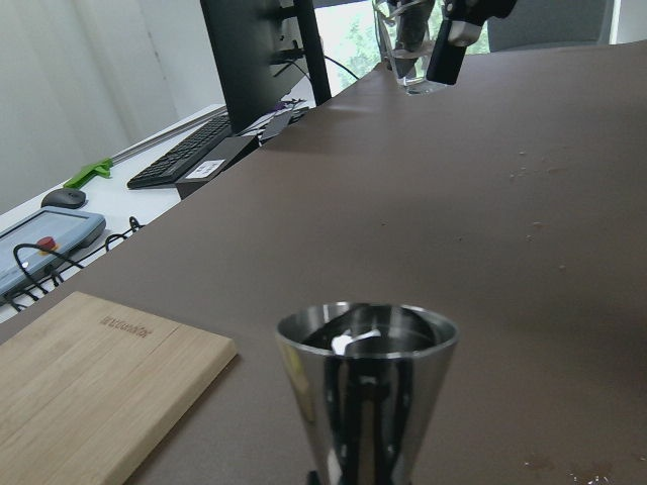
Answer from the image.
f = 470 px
1. How much distance separates the camera from the spot at pixel (352, 390)?
[1] 1.9 centimetres
[2] 10.2 centimetres
[3] 5.9 centimetres
[4] 3.4 centimetres
[2] 10.2 centimetres
2. Checking: how far is the spot at pixel (417, 247) from the spot at pixel (633, 410)?
[1] 6.2 centimetres
[2] 24.7 centimetres
[3] 15.6 centimetres
[4] 9.8 centimetres
[2] 24.7 centimetres
3. In the actual world, the spot at pixel (529, 231) is how far from the spot at pixel (352, 390)?
[1] 149.0 centimetres
[2] 80.5 centimetres
[3] 43.5 centimetres
[4] 275.8 centimetres
[3] 43.5 centimetres
4. How much distance separates the camera from the spot at pixel (495, 284)?
[1] 72.9 centimetres
[2] 214.3 centimetres
[3] 42.6 centimetres
[4] 125.0 centimetres
[3] 42.6 centimetres
